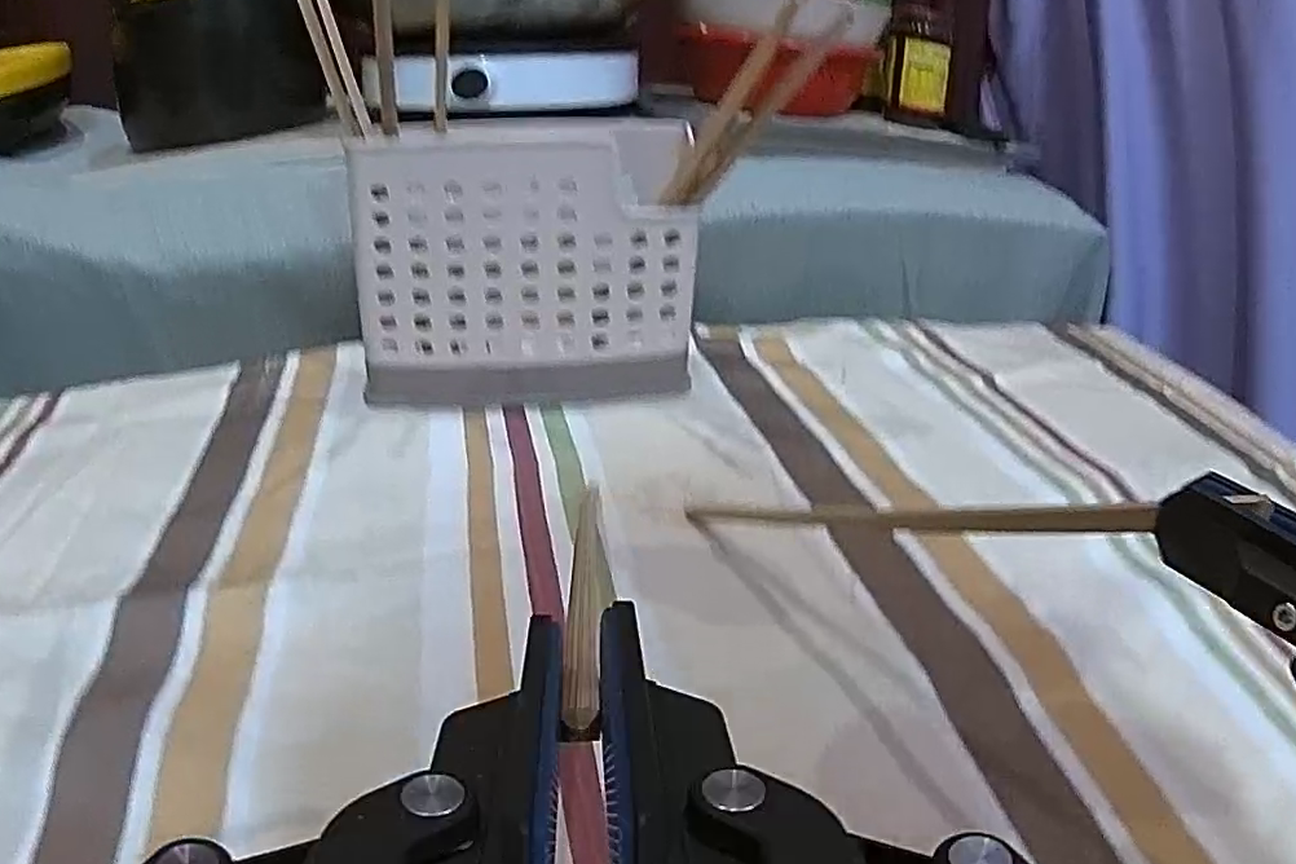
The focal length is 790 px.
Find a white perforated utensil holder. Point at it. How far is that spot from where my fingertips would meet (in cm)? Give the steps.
Where the fingertips would meet: at (577, 649), depth ≈ 13.1 cm
White perforated utensil holder: at (520, 263), depth ≈ 39.7 cm
Forward = object depth - fingertip depth = 39.7 - 13.1 = 26.6 cm
Right of the fingertips ≈ -3.0 cm
Down from the fingertips ≈ -12.6 cm
Straight-line distance = √(forward² + right² + down²) = √(26.6² + (-3.0)² + (-12.6)²) = 29.6 cm
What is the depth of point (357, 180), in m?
0.370
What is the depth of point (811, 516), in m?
0.334
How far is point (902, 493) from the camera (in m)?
0.356
